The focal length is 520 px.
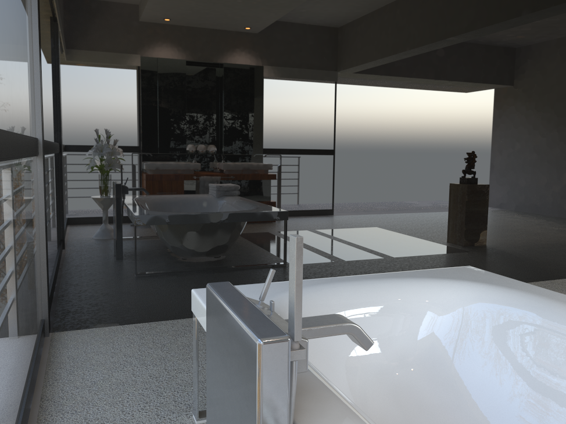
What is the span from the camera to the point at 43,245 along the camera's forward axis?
9.16 ft

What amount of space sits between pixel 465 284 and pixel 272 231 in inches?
57.8

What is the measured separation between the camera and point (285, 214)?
334cm

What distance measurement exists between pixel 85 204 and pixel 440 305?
1.97 meters

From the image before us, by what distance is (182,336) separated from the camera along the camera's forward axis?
2.89m

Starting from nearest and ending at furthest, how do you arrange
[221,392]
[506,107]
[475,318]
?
[221,392] → [475,318] → [506,107]

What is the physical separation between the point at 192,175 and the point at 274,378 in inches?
91.9

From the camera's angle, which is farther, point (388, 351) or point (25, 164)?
point (25, 164)

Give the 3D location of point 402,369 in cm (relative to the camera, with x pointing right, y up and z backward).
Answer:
(47, -61, -202)

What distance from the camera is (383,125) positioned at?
3529 mm

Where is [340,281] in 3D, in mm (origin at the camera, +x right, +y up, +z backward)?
(237, -284, -2113)

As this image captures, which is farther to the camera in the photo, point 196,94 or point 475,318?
point 196,94

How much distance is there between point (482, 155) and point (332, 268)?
4.80ft

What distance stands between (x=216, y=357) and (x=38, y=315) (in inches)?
123

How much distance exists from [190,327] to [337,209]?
1232mm

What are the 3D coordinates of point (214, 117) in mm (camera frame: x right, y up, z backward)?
(-415, 573, -3104)

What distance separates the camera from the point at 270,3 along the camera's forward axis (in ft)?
10.3

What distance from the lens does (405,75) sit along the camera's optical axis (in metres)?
3.55

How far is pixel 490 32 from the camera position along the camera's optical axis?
12.4ft

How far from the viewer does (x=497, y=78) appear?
3.84 metres

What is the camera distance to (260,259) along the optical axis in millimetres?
3317

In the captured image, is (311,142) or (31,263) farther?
(31,263)

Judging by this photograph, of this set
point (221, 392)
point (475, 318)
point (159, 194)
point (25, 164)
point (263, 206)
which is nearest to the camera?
point (221, 392)
